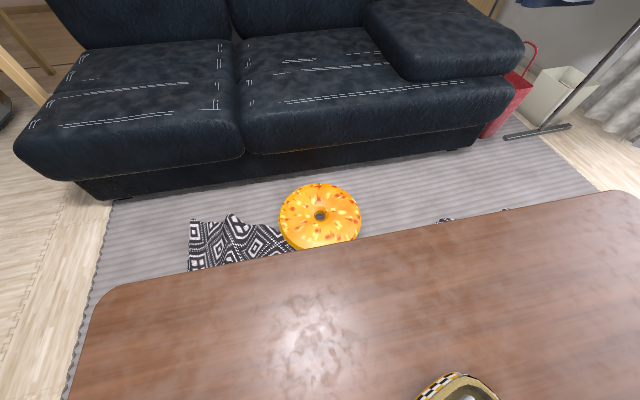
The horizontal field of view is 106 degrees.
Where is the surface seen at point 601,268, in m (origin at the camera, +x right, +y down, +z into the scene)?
(0.630, 0.153, 0.549)

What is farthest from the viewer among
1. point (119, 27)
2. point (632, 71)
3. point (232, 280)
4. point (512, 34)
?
point (632, 71)

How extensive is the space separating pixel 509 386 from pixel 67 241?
1.476 m

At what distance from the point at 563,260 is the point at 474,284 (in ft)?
0.754

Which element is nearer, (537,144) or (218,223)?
(218,223)

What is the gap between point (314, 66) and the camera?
3.284 feet

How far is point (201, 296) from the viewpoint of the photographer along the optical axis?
0.506m

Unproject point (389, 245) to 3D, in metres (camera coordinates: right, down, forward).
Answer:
(0.163, 0.107, 0.575)

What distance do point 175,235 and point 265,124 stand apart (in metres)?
0.597

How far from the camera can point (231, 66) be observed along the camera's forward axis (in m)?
1.049

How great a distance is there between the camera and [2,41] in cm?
198.9

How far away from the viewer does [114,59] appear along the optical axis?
40.25 inches

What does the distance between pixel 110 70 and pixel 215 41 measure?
44.7 centimetres

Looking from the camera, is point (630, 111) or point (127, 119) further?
point (630, 111)

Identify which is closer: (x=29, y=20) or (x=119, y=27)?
(x=119, y=27)

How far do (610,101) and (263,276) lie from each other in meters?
1.946

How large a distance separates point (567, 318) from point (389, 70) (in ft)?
3.043

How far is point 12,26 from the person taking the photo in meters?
1.471

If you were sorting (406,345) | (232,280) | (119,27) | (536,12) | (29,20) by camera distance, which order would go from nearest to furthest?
(406,345), (232,280), (119,27), (536,12), (29,20)

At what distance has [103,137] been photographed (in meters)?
0.773

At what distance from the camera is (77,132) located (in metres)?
0.765

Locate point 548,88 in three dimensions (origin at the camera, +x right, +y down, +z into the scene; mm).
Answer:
(1232, -601, 1321)

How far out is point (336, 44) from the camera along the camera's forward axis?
3.648ft
